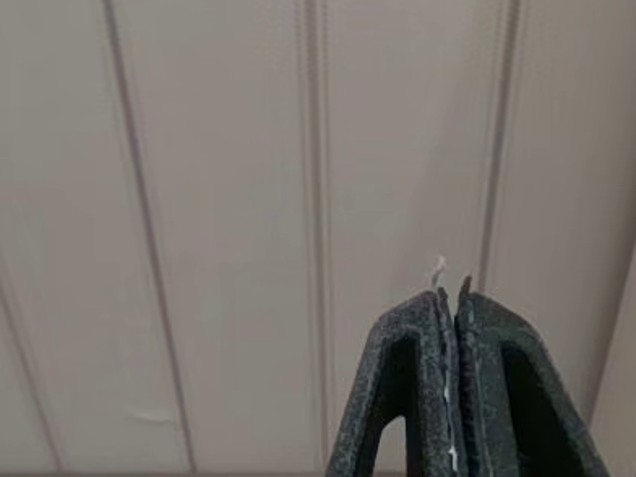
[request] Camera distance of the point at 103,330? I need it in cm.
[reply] Estimated at 87.1 cm.
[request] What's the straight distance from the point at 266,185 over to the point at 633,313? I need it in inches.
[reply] It's about 10.8 in.
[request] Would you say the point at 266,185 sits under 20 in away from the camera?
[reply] Nope
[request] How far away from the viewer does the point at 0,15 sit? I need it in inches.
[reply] Around 27.2 in.
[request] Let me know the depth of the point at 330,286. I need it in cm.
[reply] Approximately 83.7 cm.
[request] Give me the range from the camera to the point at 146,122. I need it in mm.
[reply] Depth: 739 mm.
